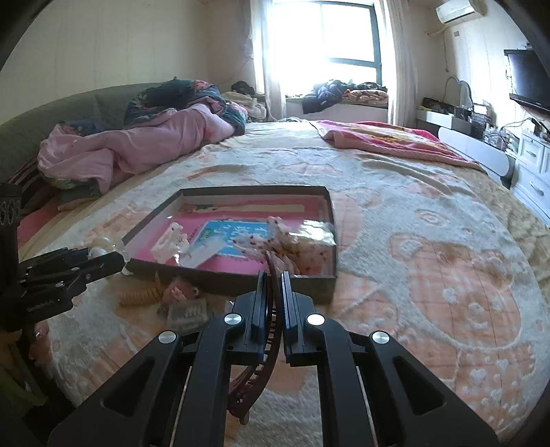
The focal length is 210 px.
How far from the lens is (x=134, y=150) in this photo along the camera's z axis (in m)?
0.653

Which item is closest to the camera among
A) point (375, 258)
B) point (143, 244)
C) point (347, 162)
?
point (375, 258)

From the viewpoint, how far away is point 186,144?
0.827m

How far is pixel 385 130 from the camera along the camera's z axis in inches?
44.97

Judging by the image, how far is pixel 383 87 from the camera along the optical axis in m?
2.170

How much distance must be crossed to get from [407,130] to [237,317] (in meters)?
1.749

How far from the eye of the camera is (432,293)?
0.187 metres

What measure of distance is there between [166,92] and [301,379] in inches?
58.50

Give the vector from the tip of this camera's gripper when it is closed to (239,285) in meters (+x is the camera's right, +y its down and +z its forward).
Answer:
(-0.034, 0.023, 0.075)

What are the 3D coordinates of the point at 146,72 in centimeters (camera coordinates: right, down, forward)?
(-123.2, -150.4, 137.6)

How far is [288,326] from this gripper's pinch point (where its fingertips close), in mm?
56

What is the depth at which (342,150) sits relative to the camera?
685 millimetres

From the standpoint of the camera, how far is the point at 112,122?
3.297 feet

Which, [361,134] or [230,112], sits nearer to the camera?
[361,134]

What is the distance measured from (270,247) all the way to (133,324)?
0.188 m

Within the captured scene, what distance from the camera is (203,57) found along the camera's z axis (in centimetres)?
213.0

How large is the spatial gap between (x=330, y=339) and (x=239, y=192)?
36.7cm

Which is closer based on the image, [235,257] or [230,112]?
[235,257]

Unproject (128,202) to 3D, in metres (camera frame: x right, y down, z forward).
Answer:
(-0.402, -0.066, 0.489)

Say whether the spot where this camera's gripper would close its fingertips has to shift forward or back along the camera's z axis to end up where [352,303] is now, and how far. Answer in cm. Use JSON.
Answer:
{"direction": "forward", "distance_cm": 7.0}

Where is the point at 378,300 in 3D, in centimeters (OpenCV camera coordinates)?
(11.4, 7.9, 19.7)

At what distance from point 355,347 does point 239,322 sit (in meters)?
0.043

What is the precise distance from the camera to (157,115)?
720mm

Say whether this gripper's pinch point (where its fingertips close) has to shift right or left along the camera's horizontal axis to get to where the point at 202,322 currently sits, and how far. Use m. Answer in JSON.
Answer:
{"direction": "left", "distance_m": 0.065}

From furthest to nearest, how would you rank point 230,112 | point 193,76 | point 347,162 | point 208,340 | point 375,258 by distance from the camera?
point 193,76 > point 230,112 > point 347,162 > point 375,258 > point 208,340

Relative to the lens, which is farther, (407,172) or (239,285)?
(407,172)

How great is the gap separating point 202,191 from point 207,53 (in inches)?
120.76
